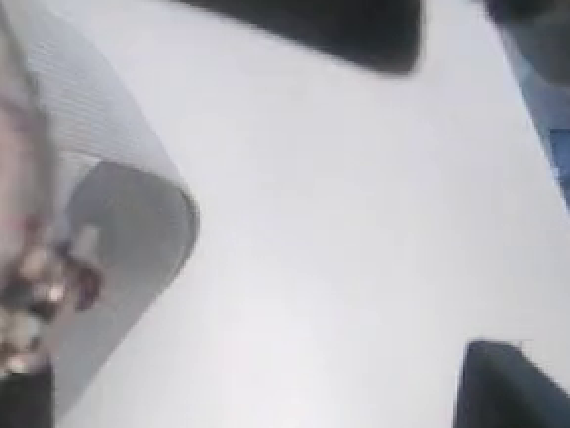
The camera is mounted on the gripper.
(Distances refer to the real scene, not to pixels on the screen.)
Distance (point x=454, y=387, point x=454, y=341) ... 1.9 cm
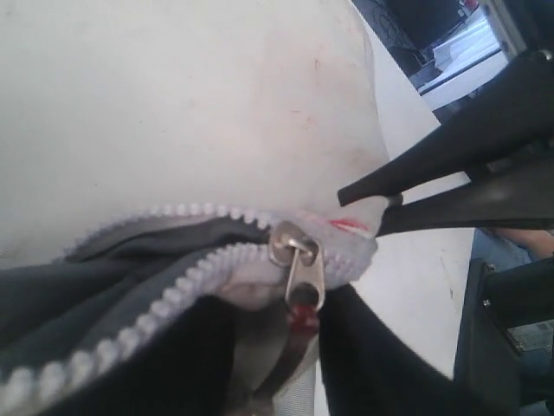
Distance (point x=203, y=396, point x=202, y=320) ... 2.0 cm
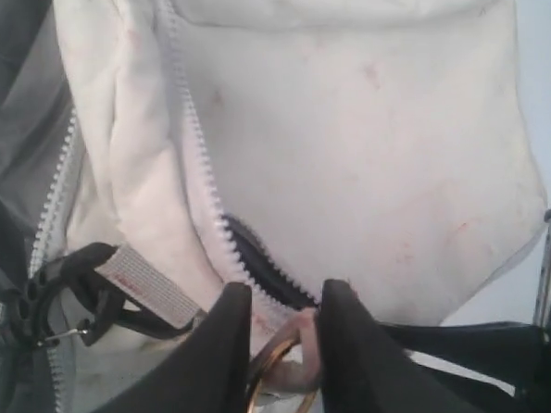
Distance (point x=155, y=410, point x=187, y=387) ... 0.6 cm
